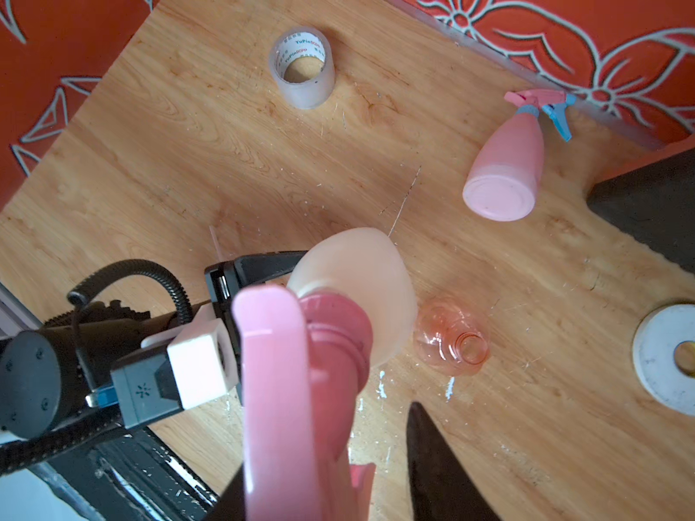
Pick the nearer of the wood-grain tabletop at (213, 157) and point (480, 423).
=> point (480, 423)
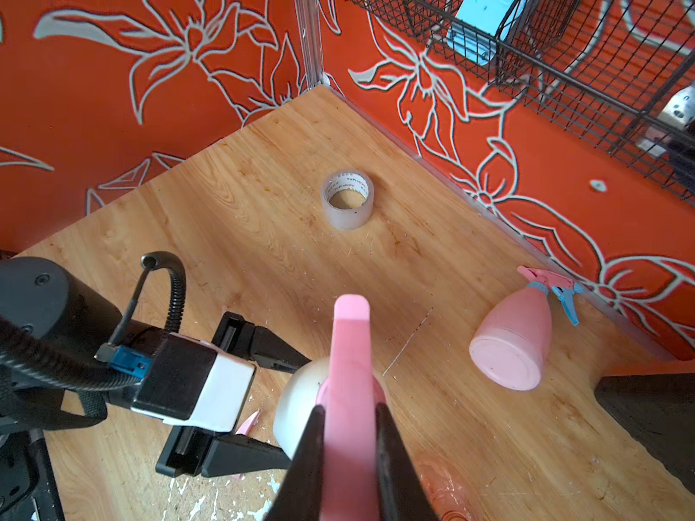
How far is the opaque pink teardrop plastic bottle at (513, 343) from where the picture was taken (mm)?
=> 341
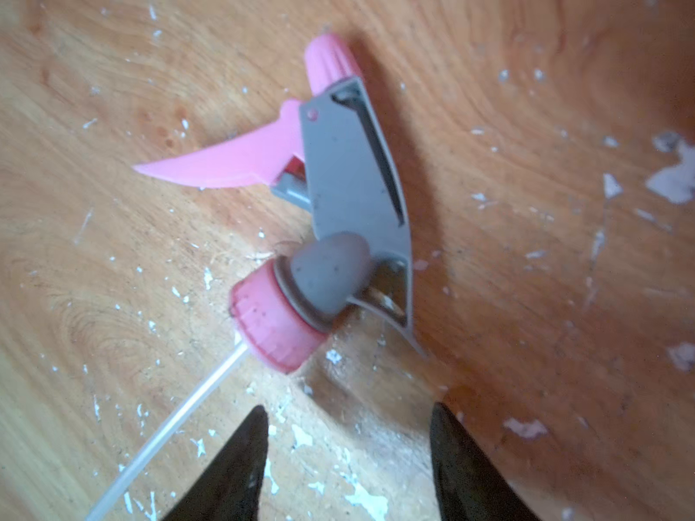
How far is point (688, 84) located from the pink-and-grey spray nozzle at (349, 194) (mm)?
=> 89
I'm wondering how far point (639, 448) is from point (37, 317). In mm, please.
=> 256
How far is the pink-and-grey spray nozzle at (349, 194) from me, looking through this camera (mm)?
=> 85
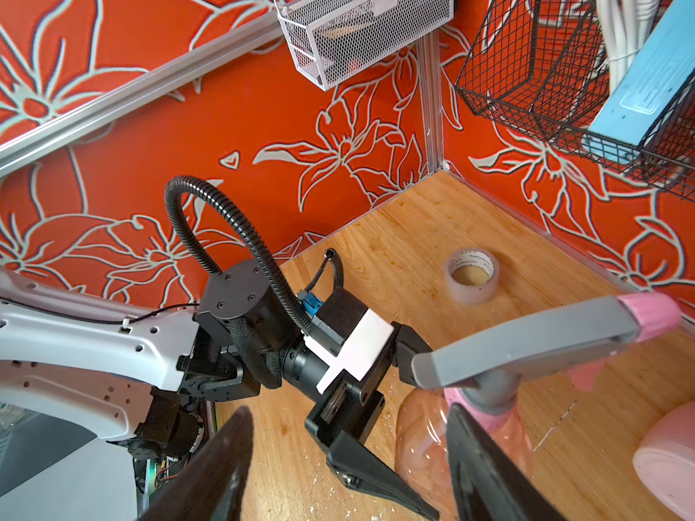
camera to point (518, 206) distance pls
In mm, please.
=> 637
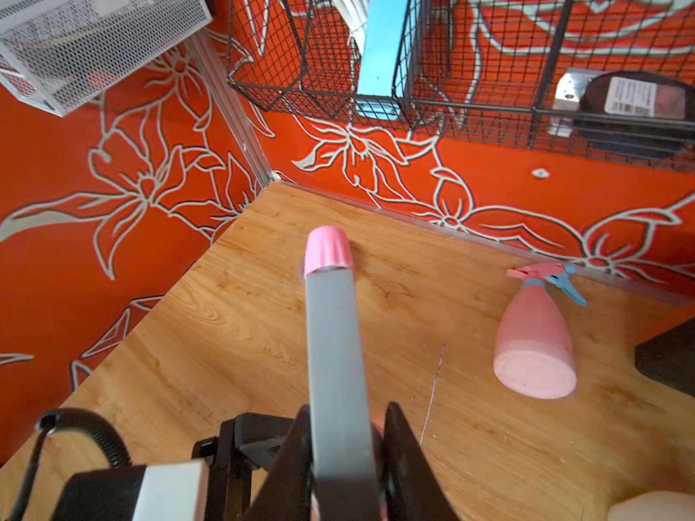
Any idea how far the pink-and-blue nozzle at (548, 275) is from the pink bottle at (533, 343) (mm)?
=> 165
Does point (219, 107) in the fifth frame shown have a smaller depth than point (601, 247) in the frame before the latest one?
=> no
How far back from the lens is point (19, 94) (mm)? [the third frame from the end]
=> 139
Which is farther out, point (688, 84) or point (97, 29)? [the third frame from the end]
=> point (97, 29)
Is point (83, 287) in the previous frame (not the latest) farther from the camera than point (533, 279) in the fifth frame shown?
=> yes
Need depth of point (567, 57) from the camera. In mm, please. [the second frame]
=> 329
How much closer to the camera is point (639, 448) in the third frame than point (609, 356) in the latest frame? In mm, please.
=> 297
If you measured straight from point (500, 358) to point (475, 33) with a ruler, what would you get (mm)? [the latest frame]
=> 359
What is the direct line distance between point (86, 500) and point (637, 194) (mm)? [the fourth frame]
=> 1010
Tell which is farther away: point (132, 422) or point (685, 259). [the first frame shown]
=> point (685, 259)
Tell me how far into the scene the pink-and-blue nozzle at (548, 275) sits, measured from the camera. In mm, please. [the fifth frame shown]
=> 443
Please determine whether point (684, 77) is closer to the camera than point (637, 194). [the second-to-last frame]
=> yes
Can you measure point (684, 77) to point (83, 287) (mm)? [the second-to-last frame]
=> 949
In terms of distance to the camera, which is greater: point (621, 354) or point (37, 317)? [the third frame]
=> point (37, 317)
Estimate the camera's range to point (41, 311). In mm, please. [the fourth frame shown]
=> 261
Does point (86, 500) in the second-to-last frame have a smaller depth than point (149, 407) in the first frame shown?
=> no
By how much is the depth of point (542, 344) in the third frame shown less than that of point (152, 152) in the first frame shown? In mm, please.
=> 391
